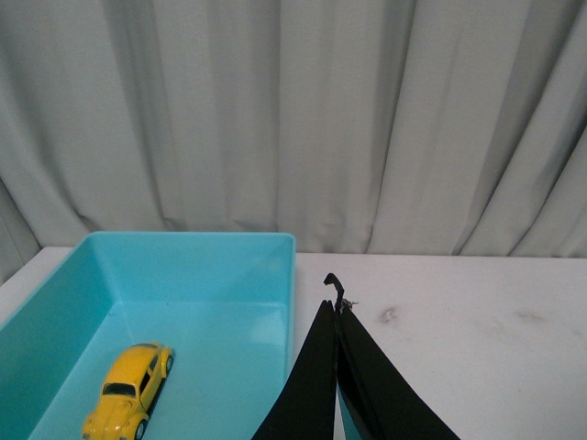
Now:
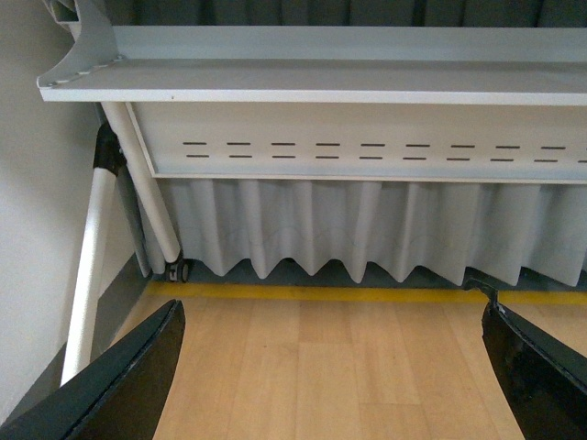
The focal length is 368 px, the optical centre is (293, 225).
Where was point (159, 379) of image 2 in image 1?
on the gripper
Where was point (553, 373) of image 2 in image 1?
on the gripper
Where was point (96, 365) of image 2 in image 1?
on the gripper
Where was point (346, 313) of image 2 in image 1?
hidden
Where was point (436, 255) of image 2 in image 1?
hidden
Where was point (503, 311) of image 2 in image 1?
on the gripper
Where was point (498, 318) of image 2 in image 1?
on the gripper
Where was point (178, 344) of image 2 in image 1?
on the gripper
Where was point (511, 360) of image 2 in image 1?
on the gripper
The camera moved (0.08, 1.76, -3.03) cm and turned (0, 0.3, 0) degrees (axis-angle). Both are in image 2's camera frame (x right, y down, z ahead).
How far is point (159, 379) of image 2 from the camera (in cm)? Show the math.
In image 1: it moves with the camera, so can't triangulate
Depth by eye ≈ 8.5 cm
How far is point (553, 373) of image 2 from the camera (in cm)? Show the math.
In image 1: it moves with the camera, so can't triangulate
Depth by eye ≈ 7.4 cm
